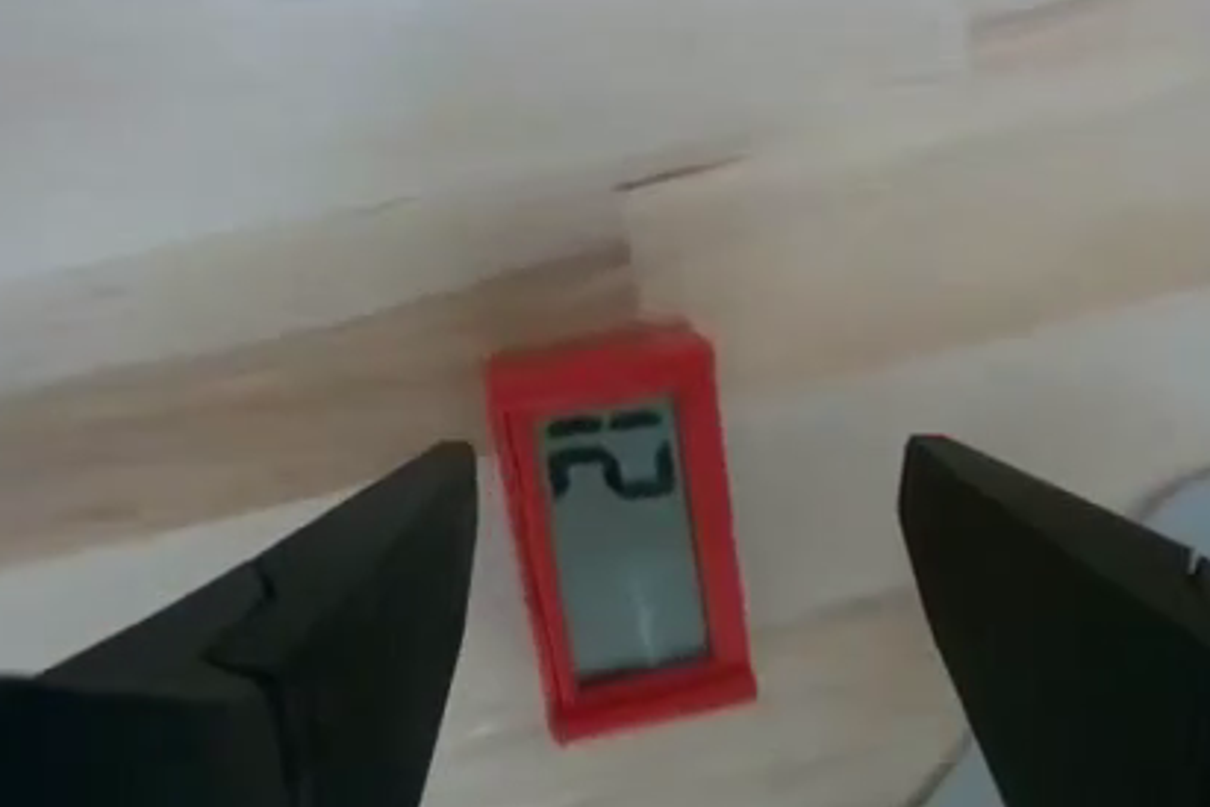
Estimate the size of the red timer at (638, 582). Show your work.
Physical size: about 6.1 cm
Endpoints: (592, 339), (665, 718)
Apparent size = sqrt((665 - 592)^2 + (718 - 339)^2) = 386 px
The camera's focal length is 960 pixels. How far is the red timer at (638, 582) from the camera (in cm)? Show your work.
Distance = focal length * physical size / apparent size = 960 * 6.1 / 386 = 15.2 cm
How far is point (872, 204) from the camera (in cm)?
15.9
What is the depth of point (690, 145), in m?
0.151
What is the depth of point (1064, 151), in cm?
16.3
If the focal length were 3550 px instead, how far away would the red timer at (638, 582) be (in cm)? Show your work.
Distance = focal length * physical size / apparent size = 3550 * 6.1 / 386 = 56.1 cm
